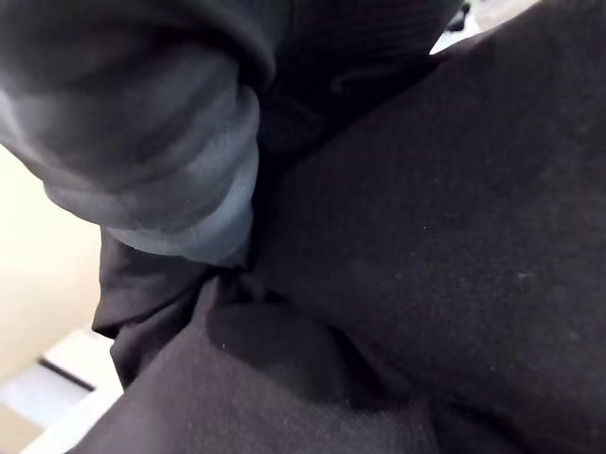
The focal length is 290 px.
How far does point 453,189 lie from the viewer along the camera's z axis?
0.071 meters

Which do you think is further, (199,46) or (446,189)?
(446,189)

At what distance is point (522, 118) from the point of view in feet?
0.213

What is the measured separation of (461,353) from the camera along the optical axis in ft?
0.231

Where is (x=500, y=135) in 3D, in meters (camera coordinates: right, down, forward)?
(0.049, -0.025, 0.067)

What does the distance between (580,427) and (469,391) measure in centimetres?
3.2

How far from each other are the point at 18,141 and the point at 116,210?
18mm

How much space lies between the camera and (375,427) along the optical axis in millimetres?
67

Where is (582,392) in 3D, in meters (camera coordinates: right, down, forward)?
(0.071, 0.037, 0.068)

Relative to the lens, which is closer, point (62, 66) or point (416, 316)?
point (62, 66)

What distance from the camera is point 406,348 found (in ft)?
0.240

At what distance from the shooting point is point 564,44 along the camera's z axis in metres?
0.059

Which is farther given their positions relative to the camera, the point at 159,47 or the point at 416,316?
the point at 416,316

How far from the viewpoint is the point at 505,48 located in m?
0.063

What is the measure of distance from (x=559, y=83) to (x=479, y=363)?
6.6 cm

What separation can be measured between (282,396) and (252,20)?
7.8 centimetres

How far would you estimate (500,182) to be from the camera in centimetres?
6.9

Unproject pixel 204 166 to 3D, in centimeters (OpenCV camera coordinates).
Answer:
(-1.8, -1.5, 5.8)

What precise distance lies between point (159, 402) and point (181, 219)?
0.045 metres

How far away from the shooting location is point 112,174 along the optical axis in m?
0.052

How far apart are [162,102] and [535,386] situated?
9.5 centimetres
